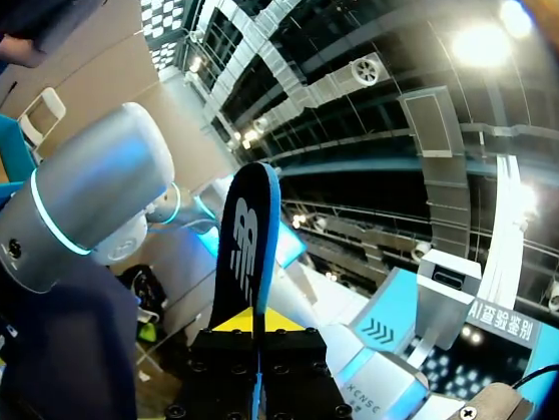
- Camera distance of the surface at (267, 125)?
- about 5.66 m
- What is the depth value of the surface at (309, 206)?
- about 7.25 m
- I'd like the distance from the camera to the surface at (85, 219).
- about 0.11 m
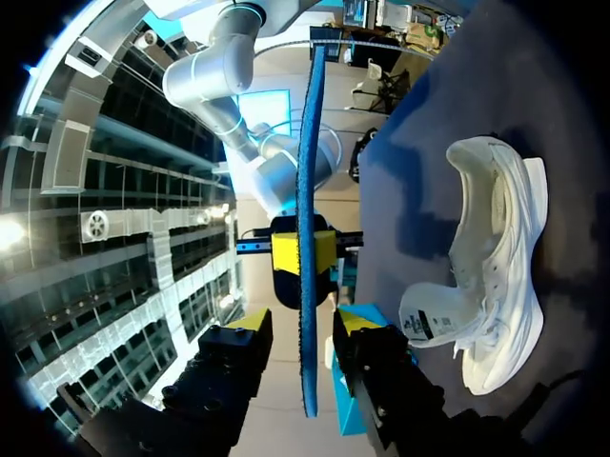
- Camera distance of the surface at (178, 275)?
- about 4.27 m
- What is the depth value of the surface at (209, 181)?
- about 5.59 m
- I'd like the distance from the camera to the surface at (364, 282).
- about 0.84 m
